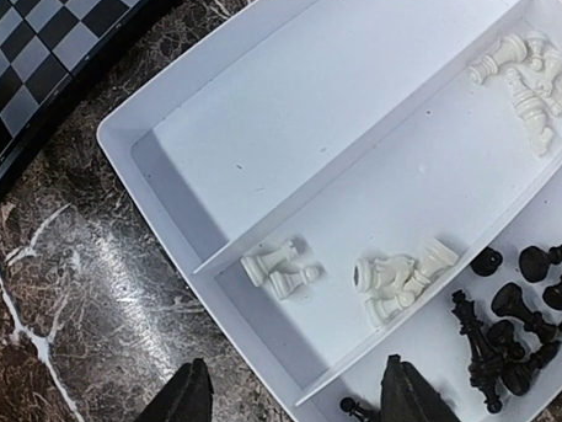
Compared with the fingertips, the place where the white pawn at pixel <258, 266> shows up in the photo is higher.
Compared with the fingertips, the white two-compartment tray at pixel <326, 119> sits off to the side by 0.7 in right.
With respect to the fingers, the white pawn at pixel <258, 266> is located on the left.
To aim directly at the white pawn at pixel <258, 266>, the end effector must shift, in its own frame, down.
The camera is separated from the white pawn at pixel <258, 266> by 8.3 in.
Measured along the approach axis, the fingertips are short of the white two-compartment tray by 6.6 in.
